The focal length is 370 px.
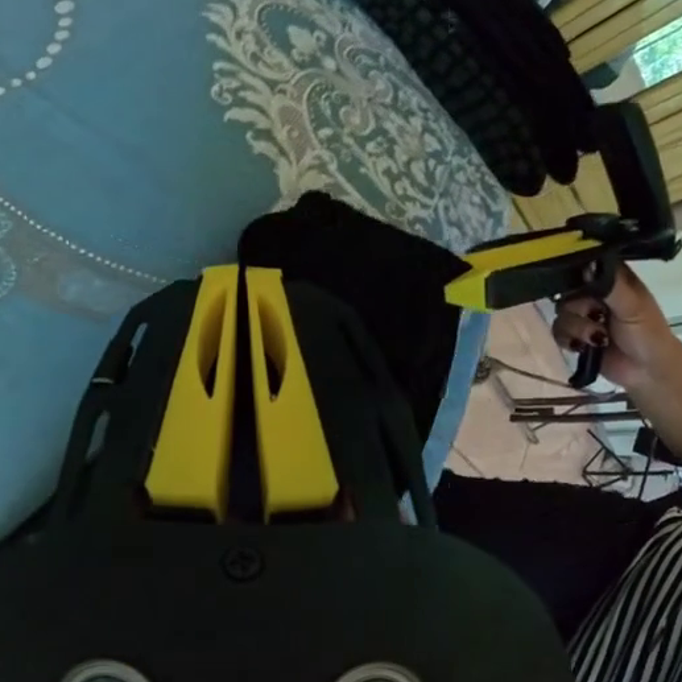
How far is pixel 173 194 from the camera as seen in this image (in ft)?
0.643

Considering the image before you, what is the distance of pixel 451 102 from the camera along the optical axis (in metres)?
0.394

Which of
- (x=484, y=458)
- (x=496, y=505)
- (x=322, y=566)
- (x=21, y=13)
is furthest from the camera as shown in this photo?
(x=484, y=458)

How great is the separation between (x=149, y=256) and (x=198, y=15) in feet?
0.714

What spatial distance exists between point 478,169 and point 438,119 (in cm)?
8.0

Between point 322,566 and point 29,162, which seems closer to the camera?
point 322,566

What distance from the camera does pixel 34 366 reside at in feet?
0.476

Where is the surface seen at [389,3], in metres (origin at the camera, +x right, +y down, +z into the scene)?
(0.083, -0.376, 0.319)

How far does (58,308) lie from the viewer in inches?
6.05

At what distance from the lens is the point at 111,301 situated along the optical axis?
172 mm

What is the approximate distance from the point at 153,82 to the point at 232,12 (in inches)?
4.82

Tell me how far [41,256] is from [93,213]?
3.9cm

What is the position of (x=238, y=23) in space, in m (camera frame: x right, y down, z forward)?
(-0.072, -0.267, 0.232)

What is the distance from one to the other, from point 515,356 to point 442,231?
1629mm

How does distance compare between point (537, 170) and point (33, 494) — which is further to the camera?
point (537, 170)

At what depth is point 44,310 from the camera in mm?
149

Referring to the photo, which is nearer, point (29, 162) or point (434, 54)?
point (29, 162)

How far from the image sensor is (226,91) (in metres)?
0.222

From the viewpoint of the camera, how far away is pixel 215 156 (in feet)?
0.705

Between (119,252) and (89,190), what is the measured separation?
42mm

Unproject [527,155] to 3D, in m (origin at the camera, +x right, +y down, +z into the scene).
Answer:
(0.242, -0.213, 0.404)

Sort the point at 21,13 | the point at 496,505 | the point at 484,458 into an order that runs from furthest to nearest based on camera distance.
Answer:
the point at 484,458, the point at 496,505, the point at 21,13

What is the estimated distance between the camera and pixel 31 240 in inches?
5.65
